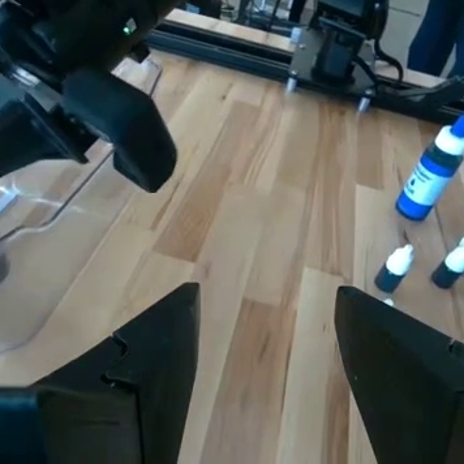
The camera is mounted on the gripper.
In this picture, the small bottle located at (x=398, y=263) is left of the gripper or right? Right.
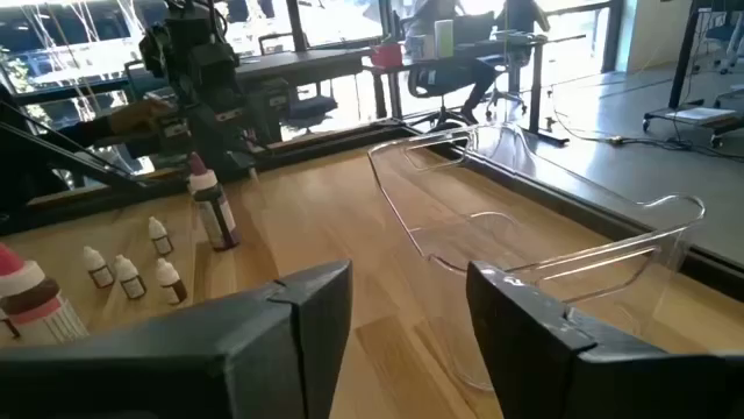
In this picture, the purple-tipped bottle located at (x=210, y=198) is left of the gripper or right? Left.
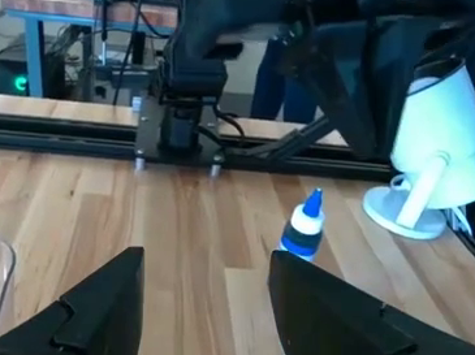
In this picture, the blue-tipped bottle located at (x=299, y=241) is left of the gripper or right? Right.
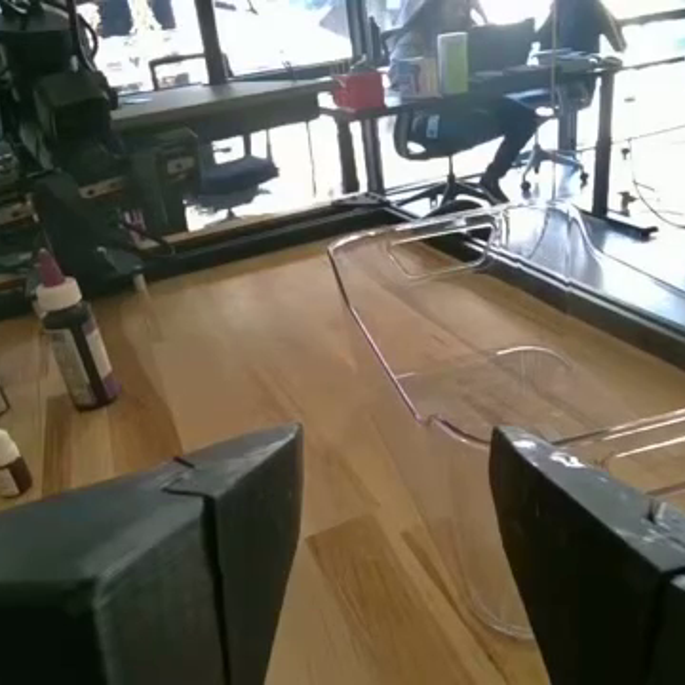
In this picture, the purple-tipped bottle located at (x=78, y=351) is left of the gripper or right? Left.
